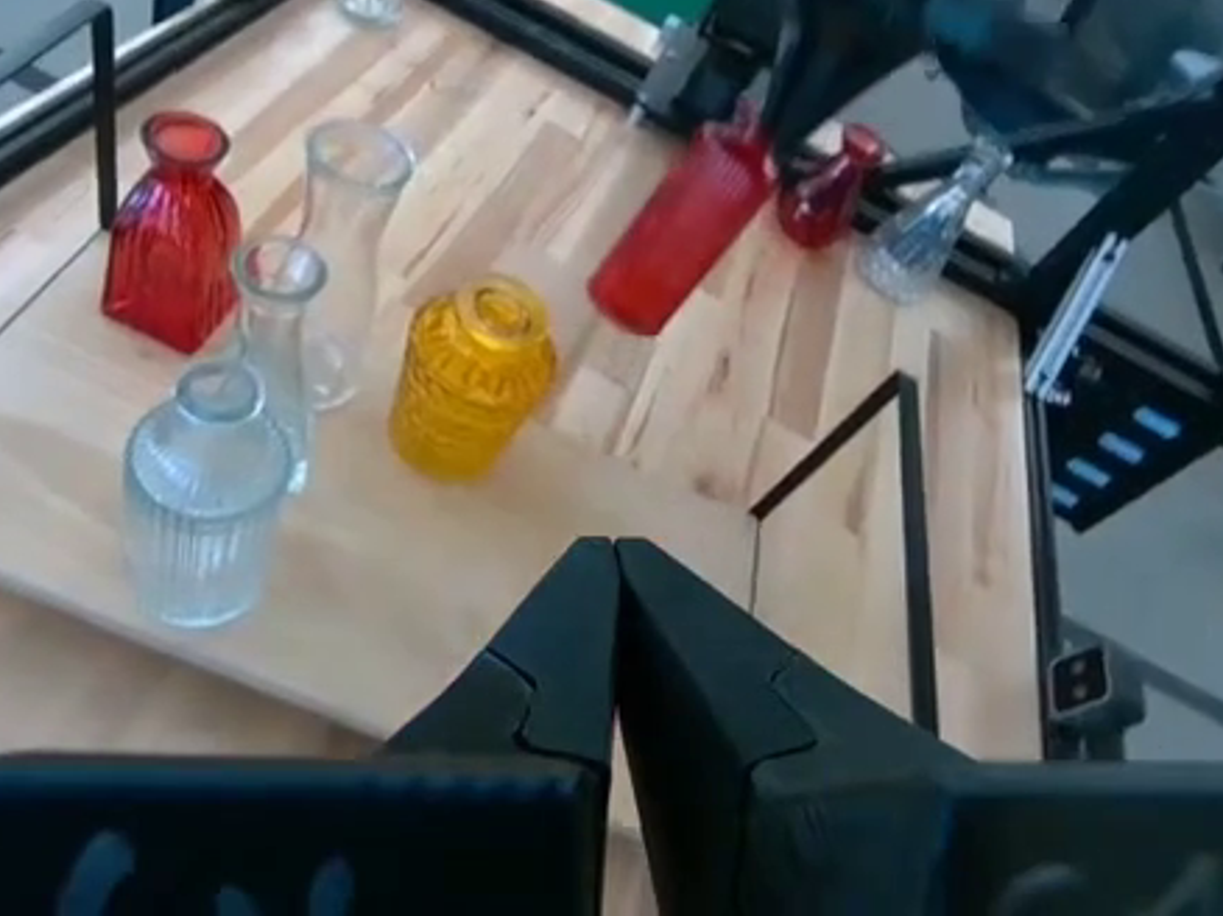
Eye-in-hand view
- Determine the physical width of the amber-yellow vase seen at (481, 358). I need it in millimeters.
- roughly 69 millimetres
- Depth to the amber-yellow vase seen at (481, 358), please. I need it in millimeters.
- roughly 409 millimetres
